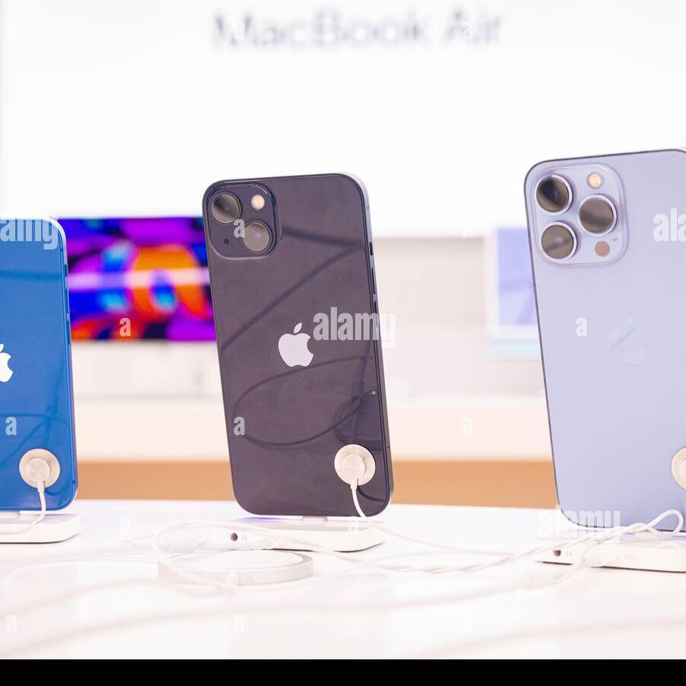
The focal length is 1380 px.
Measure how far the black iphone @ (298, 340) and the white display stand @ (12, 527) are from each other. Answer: ~152 millimetres
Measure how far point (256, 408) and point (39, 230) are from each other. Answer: ~128 millimetres
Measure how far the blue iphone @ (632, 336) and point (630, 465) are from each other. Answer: ~54 millimetres
